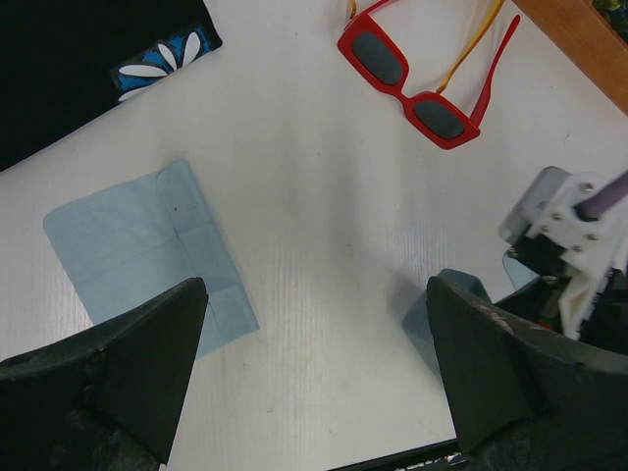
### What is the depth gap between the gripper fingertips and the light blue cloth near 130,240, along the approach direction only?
~8.8 centimeters.

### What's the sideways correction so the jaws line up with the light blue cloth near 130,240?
Left 13.0 centimeters.

